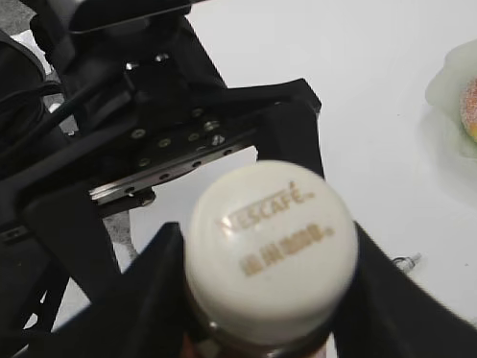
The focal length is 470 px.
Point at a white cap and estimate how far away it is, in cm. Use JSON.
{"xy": [271, 256], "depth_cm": 8.4}
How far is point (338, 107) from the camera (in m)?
0.61
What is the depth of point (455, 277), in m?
0.45
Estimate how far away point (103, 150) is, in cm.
17.3
